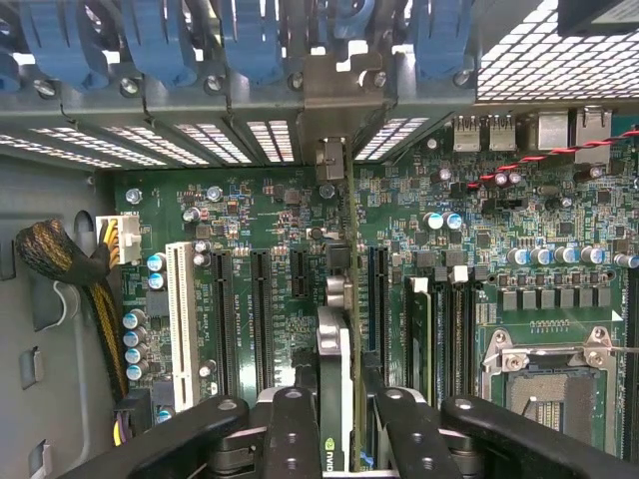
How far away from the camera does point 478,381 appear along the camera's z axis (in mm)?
214

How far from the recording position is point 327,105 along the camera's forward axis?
0.096 meters

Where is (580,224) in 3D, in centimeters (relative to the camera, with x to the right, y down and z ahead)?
(14.2, -1.1, 21.1)

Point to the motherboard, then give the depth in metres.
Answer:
[270, 219], 0.206 metres

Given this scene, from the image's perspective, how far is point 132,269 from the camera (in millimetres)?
205

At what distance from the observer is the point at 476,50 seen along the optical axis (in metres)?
0.098

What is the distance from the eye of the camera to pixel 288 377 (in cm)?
21.0

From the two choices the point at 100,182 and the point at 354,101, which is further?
the point at 100,182

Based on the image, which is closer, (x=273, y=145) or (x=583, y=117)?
(x=273, y=145)

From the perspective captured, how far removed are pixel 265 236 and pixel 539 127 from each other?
0.464 ft

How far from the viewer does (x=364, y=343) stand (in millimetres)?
209

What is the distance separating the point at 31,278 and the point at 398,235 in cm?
16.5

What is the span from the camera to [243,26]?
8.0 centimetres

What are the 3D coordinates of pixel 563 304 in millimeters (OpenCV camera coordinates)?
(130, 32, 206)

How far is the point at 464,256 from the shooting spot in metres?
0.209

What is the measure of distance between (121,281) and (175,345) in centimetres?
4.6

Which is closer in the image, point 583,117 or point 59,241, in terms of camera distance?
point 59,241

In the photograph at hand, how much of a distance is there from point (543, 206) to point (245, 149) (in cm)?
16.0

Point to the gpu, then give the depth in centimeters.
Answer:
(343, 299), 15.2 centimeters
